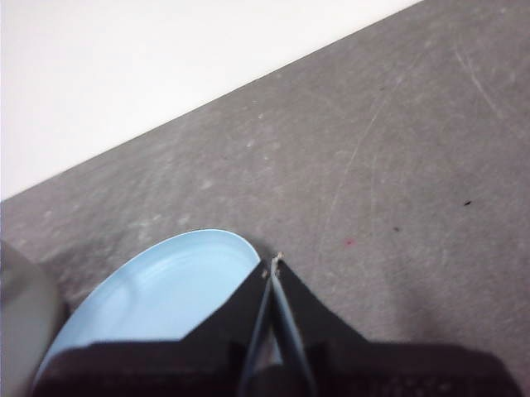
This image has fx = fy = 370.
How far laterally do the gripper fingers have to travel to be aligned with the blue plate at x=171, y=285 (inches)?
3.6 inches to the left, roughly.

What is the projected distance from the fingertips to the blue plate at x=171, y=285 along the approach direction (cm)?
Looks like 17.7 centimeters.

